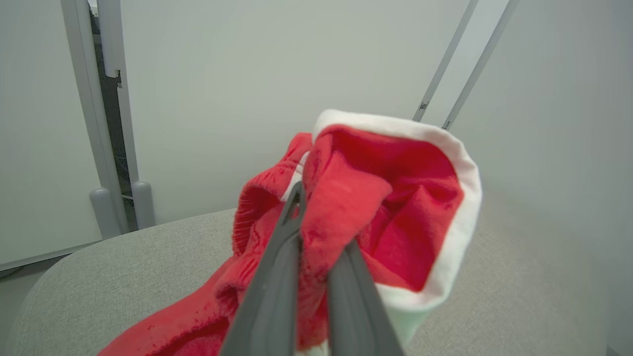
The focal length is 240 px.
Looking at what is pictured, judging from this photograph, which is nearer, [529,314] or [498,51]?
[529,314]

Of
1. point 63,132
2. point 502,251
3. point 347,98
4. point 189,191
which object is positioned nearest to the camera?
point 63,132

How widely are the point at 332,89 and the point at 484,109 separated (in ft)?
1.953

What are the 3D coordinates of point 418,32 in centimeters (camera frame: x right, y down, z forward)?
(35.0, -48.4, 80.0)

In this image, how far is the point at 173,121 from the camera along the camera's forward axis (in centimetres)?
54.2

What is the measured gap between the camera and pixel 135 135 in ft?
1.693

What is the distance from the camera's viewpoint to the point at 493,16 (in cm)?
80.3

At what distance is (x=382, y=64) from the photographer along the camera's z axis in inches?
31.41

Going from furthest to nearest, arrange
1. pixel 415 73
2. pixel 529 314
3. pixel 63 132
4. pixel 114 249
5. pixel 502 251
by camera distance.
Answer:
pixel 415 73 → pixel 502 251 → pixel 63 132 → pixel 529 314 → pixel 114 249

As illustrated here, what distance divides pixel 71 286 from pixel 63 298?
1.5 cm

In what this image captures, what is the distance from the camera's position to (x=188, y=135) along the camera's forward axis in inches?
22.88

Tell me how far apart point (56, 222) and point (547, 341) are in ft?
3.167

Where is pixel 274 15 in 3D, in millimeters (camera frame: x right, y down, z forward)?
(-88, -355, 528)

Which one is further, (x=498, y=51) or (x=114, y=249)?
(x=498, y=51)

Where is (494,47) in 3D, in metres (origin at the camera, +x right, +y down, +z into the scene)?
(0.633, -0.452, 0.822)

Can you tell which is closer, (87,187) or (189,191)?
(87,187)

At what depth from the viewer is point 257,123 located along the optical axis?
671 millimetres

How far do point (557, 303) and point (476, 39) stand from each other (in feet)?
2.846

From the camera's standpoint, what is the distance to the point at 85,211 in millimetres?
540

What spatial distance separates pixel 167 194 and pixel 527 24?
120.6 cm

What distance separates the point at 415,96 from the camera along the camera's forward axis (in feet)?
3.340

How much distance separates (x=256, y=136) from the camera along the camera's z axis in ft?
2.274

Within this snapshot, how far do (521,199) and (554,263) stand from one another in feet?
1.176
